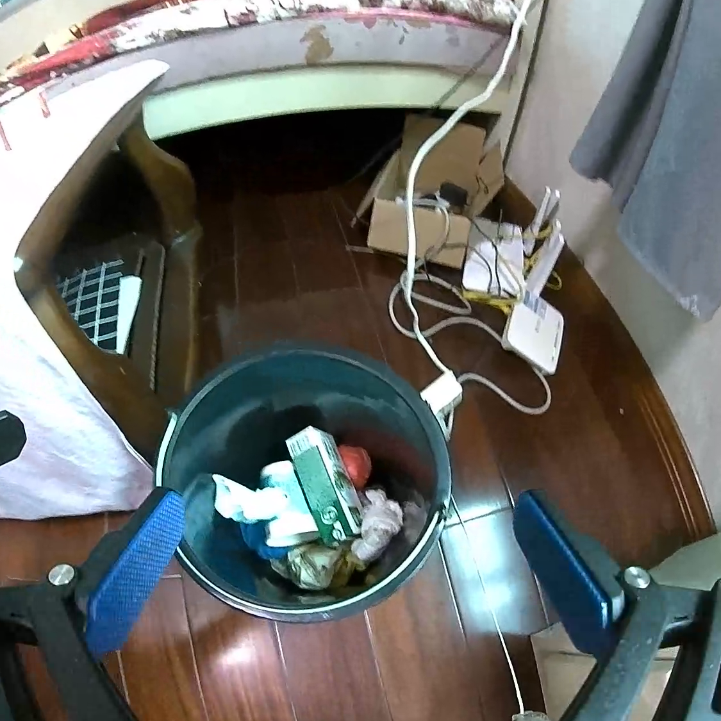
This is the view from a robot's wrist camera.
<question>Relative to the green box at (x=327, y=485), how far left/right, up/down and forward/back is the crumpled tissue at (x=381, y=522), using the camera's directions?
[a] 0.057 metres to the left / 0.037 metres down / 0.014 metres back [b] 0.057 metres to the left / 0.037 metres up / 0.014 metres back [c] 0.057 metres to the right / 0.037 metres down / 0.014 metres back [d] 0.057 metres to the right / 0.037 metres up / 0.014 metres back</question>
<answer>c</answer>
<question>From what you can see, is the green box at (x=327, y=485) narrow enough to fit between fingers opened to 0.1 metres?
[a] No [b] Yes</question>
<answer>b</answer>
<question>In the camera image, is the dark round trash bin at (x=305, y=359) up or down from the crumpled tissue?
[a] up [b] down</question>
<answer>a</answer>
